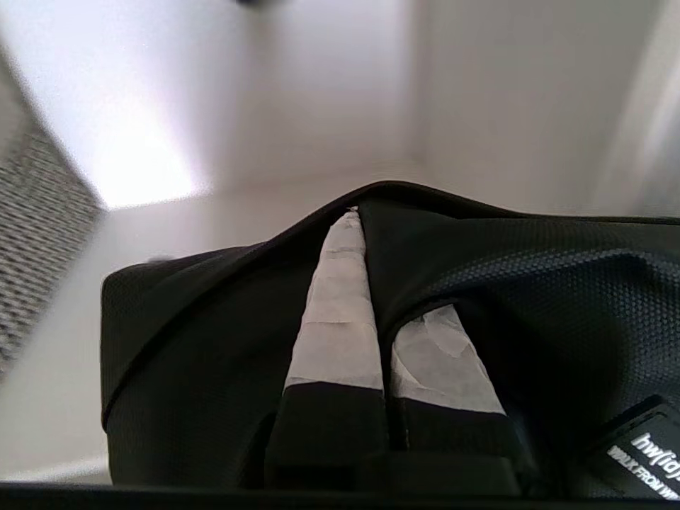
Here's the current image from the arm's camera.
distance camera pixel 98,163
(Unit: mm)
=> Approximately 658 mm.
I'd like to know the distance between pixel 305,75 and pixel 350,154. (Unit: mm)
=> Approximately 144 mm.
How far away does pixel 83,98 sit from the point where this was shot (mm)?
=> Approximately 594 mm.
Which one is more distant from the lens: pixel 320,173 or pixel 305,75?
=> Pixel 320,173.
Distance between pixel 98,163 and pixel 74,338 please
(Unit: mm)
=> Approximately 256 mm.
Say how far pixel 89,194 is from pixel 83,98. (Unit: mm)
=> Approximately 158 mm.
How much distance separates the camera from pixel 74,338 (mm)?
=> Approximately 645 mm.
